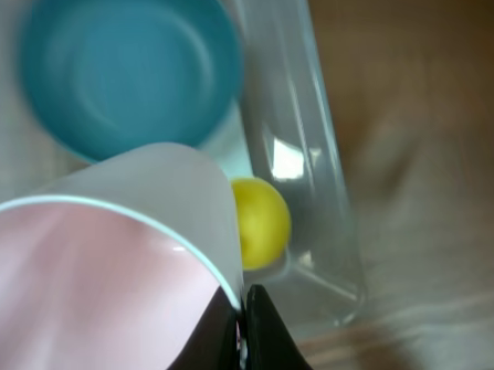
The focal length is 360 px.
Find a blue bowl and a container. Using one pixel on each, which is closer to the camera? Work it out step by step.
Blue bowl: pixel (128, 64), depth ≈ 37.9 cm
Container: pixel (316, 162), depth ≈ 43.7 cm
Compare the depths: 37.9 < 43.7
Closer to the camera: blue bowl
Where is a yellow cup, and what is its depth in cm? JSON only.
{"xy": [261, 220], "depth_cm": 29.4}
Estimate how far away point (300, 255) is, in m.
0.419
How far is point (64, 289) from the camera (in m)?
0.124
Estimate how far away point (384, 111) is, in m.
0.466
